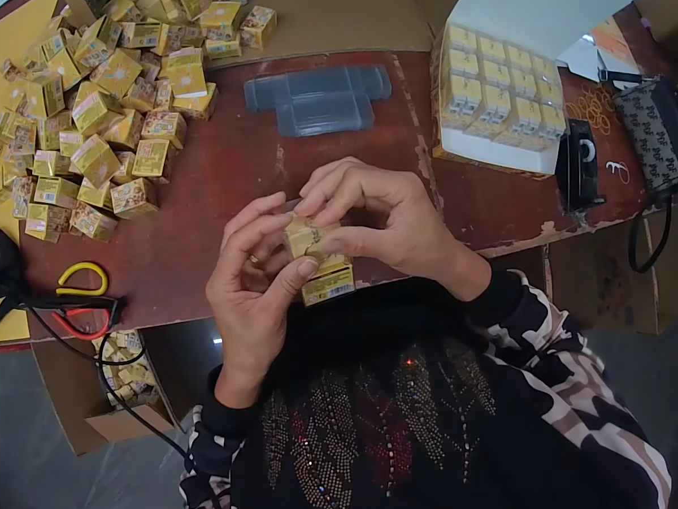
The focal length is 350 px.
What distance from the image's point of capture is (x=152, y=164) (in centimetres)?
38.2

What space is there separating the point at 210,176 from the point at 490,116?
1.268ft

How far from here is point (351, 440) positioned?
0.240 meters

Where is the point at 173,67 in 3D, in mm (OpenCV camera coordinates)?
(-198, -224, 340)

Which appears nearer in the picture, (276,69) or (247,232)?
(247,232)

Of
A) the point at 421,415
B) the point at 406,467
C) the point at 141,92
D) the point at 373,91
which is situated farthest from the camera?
the point at 373,91

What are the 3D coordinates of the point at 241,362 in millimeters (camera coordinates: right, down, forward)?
(-80, 90, 272)

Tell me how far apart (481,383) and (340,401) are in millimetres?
117

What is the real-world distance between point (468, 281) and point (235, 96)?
15.26 inches

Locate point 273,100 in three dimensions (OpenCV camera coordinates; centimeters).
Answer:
(-8.5, -20.3, 42.1)

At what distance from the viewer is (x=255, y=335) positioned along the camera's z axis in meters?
0.262

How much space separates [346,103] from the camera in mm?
431

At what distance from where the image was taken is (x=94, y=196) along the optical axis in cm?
35.5

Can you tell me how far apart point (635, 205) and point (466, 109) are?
1.536 ft

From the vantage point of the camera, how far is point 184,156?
0.425 m

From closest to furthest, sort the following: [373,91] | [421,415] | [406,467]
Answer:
[406,467]
[421,415]
[373,91]

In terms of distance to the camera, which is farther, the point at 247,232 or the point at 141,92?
the point at 141,92

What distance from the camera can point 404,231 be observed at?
0.833 feet

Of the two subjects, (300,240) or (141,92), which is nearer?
(300,240)

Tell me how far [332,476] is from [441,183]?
39.0 centimetres

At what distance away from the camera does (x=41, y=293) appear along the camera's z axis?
367 mm

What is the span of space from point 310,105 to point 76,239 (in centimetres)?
37.9

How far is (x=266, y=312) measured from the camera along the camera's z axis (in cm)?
26.2
